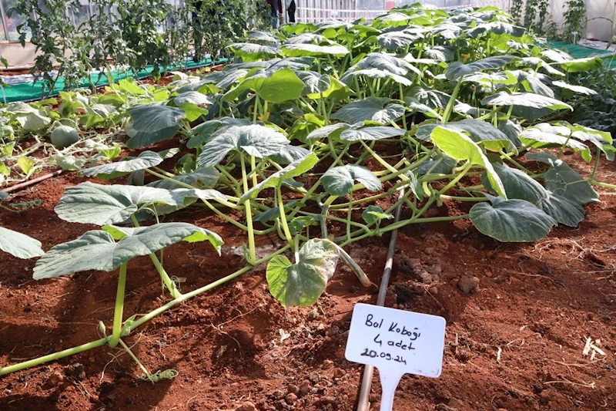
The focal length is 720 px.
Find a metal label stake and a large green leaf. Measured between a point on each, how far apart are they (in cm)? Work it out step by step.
Metal label stake: pixel (396, 345), depth ≈ 95.0 cm
Large green leaf: pixel (120, 250), depth ≈ 97.2 cm
Offset across the image ≈ 39.1 cm
Depth offset = 97.2 − 95.0 = 2.2 cm
Straight-line distance = √(offset across the image² + depth offset²) = √(39.1² + 2.2²) = 39.2 cm
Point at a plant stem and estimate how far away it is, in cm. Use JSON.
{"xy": [248, 215], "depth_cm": 132.7}
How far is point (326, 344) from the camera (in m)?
1.135
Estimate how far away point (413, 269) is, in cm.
132.3
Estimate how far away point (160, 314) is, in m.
1.221
